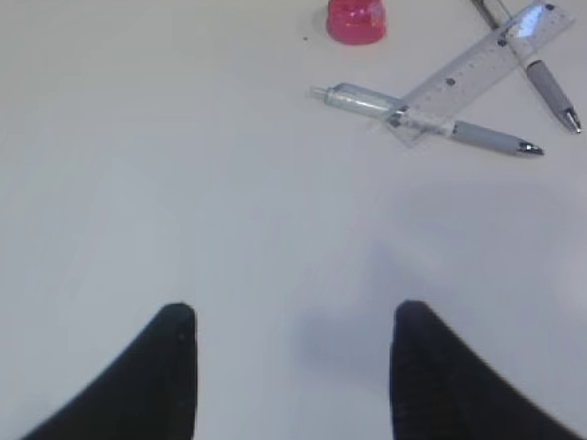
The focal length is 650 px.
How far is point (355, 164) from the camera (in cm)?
40.6
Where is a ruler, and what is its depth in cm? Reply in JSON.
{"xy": [490, 59], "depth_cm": 43.4}
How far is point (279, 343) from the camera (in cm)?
35.2
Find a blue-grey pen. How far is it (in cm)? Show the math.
Location: (351, 98)
Opposite edges: (316, 86), (528, 154)
Apparent size = sqrt((528 - 316)^2 + (154 - 86)^2) = 223 px
Real size ≈ 14.0 cm
Distance = focal length * real size / apparent size = 650 * 14.0 / 223 = 40.8 cm
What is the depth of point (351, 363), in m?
0.35
